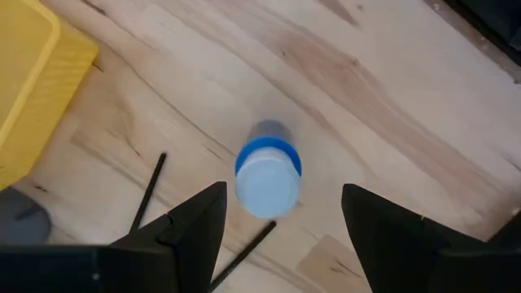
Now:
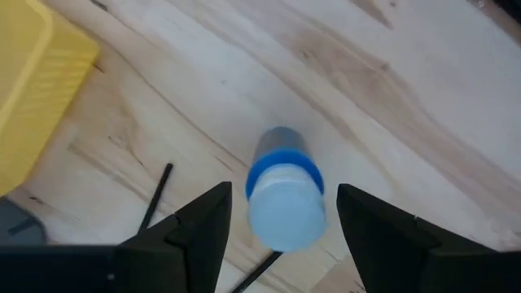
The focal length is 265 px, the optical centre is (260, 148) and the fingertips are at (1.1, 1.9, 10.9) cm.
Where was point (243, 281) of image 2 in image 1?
[233, 260]
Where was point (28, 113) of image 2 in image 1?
[35, 107]
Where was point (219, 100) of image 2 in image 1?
[208, 96]
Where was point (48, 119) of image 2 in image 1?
[52, 113]
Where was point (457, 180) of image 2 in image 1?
[423, 164]
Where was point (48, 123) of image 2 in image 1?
[52, 116]
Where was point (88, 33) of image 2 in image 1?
[88, 36]
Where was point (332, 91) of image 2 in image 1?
[309, 86]
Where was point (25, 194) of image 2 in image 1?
[31, 183]
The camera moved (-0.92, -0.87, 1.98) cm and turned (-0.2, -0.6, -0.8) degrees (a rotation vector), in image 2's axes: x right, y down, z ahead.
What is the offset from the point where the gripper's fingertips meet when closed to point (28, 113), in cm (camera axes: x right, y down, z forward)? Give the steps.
Match in image 1: (35, 107)
Lens distortion: small, but the shift is too small to rely on once the turn is undone
Estimated depth ≈ 14.6 cm
Right of the camera = (x - centre x) · depth / focal length = (28 - 260) · 14.6 / 265 = -12.8 cm
Down from the camera = (y - centre y) · depth / focal length = (113 - 148) · 14.6 / 265 = -1.9 cm
From the fingertips = (right, down, depth) - fingertips = (-12.8, -1.9, 14.6) - (1.1, 1.9, 10.9) = (-13.9, -3.8, 3.7) cm
Between the fingers? no
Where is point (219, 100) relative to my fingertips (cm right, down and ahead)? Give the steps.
Match in image 1: (208, 96)
Lens distortion: small
With the camera's turn undone = (208, 96) rotated by (0.2, 0.6, 0.8) degrees = (212, 94)
Shift in x = 212 - 219 = -7 px, too small to triangulate
Estimated depth ≈ 18.3 cm
Right of the camera = (x - centre x) · depth / focal length = (219 - 260) · 18.3 / 265 = -2.8 cm
Down from the camera = (y - centre y) · depth / focal length = (100 - 148) · 18.3 / 265 = -3.3 cm
From the fingertips = (right, down, depth) - fingertips = (-2.8, -3.3, 18.3) - (1.1, 1.9, 10.9) = (-3.9, -5.2, 7.4) cm
Between the fingers? no
